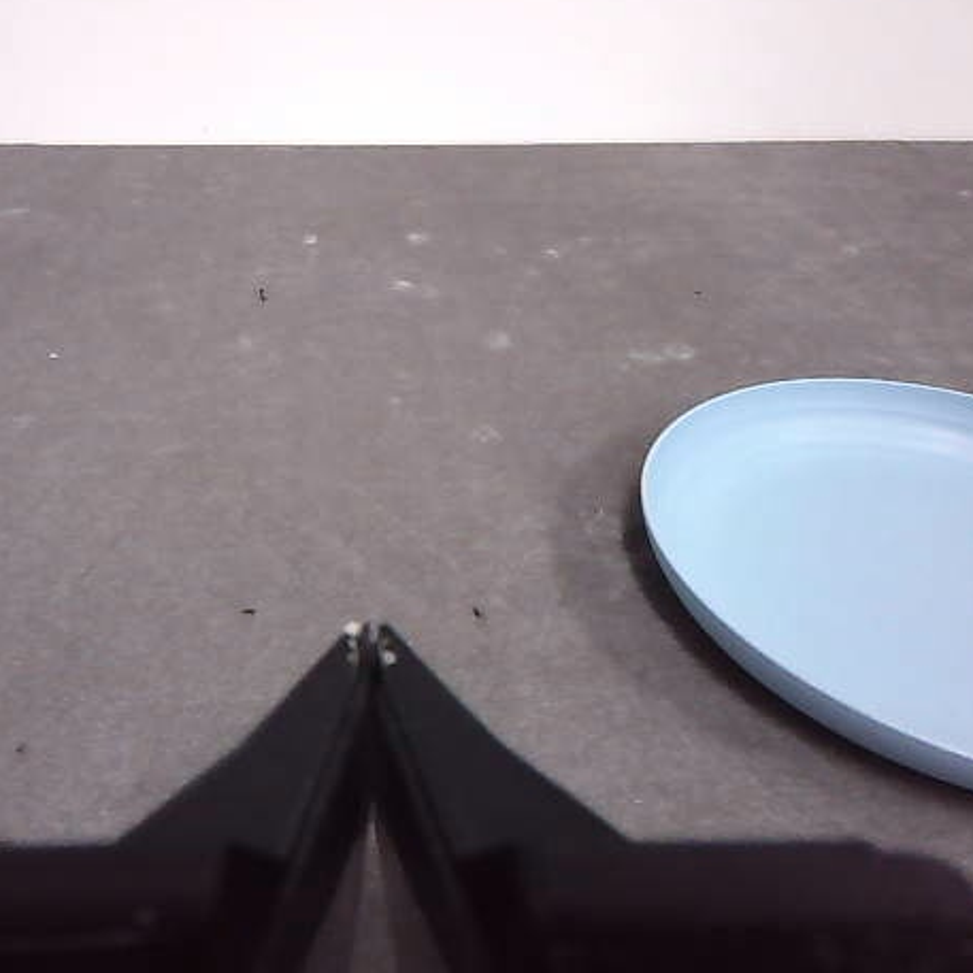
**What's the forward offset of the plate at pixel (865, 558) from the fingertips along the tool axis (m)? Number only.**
0.183

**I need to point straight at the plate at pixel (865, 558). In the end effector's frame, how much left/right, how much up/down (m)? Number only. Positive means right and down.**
0.168, 0.074

